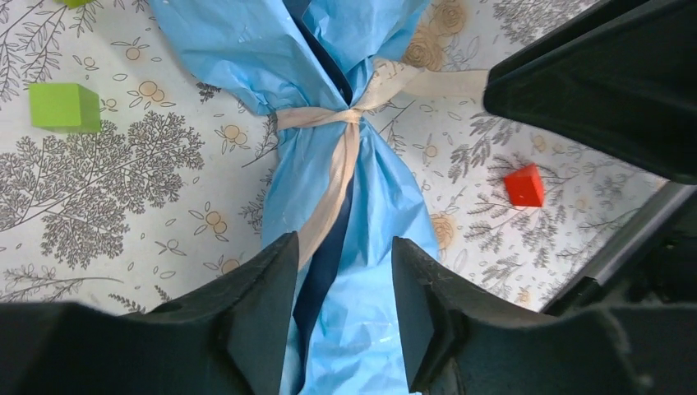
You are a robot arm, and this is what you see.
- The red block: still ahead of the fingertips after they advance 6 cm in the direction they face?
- yes
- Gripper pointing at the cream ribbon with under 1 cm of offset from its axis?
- no
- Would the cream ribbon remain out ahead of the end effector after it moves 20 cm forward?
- no
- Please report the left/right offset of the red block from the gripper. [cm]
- 13.7 cm to the right
